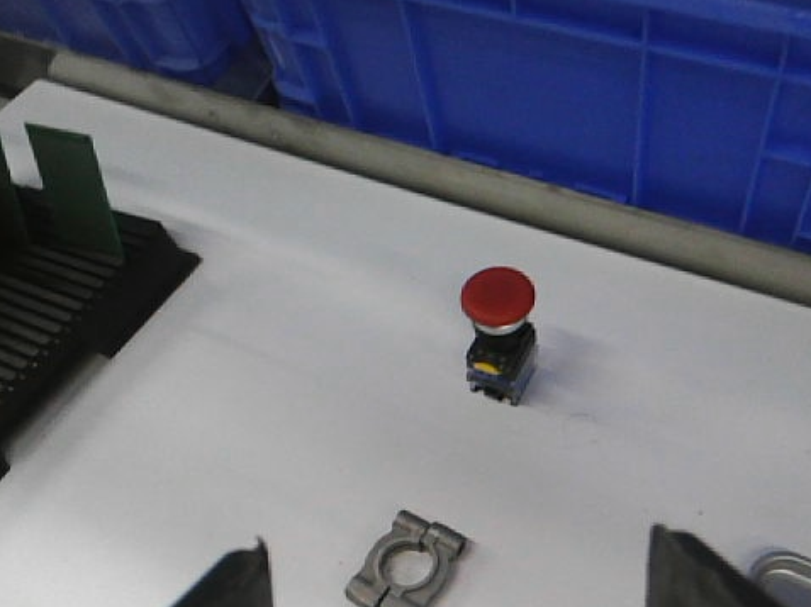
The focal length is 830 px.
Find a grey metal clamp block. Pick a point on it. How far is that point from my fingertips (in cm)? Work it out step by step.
Where the fingertips would meet: at (464, 603), depth ≈ 11.7 cm
Grey metal clamp block: at (374, 592), depth ≈ 40.1 cm
Ahead = object depth - fingertip depth = 40.1 - 11.7 = 28.4 cm
Right of the fingertips ≈ -3.6 cm
Down from the fingertips ≈ 7.3 cm
Total distance = √(ahead² + right² + down²) = √(28.4² + (-3.6)² + 7.3²) = 29.5 cm
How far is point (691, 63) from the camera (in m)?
0.399
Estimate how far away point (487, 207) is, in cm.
55.7
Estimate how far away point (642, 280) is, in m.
0.510
